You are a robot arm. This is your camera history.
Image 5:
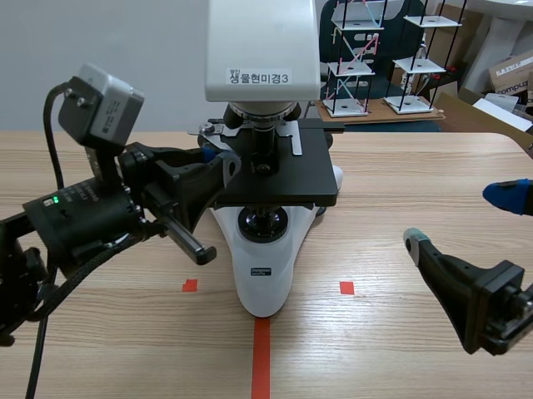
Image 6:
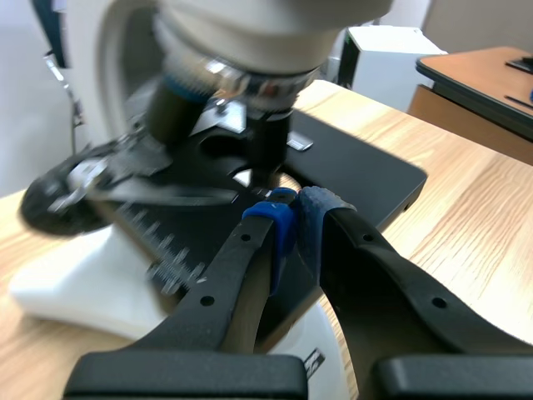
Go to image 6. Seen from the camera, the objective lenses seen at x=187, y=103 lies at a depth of 13.3 cm.
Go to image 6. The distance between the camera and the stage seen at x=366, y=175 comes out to 17.1 cm.
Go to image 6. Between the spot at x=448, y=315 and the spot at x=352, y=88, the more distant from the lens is the spot at x=352, y=88.
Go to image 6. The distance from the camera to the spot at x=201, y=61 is 11.0 cm.
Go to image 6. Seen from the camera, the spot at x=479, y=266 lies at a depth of 37.2 cm.
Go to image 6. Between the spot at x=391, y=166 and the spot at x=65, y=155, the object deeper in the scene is the spot at x=65, y=155.
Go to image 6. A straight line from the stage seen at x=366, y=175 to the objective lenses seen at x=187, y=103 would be 9.6 cm long.
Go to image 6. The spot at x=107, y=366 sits 4.6 cm from the camera.
